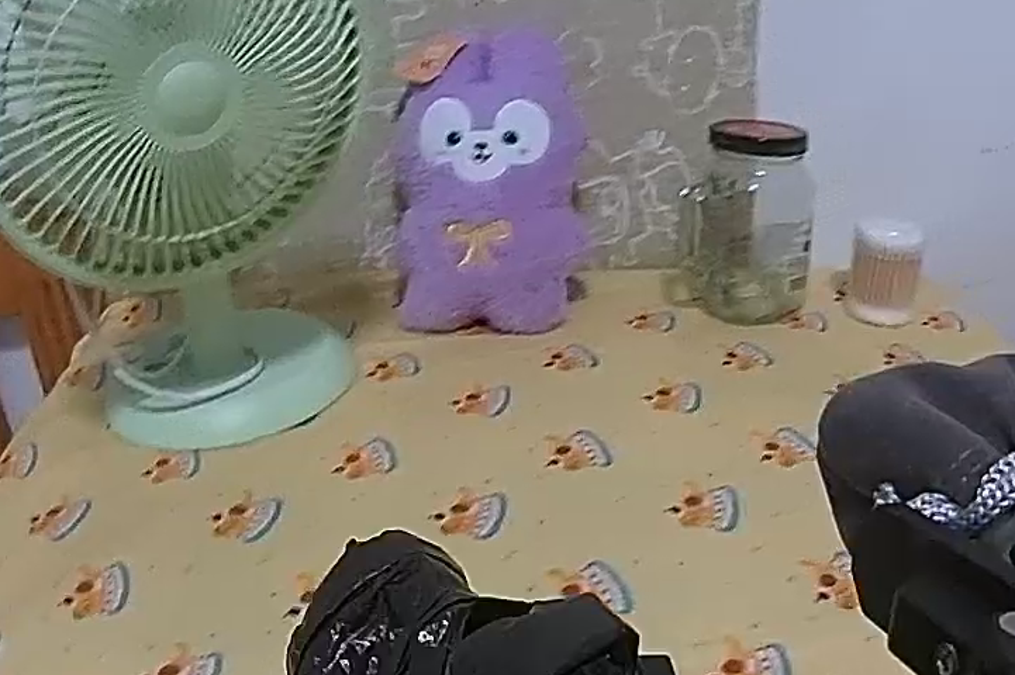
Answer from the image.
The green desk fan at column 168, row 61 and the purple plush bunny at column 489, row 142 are 27.3 cm apart.
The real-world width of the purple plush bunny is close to 12.4 cm.
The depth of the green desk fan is 34.3 cm.
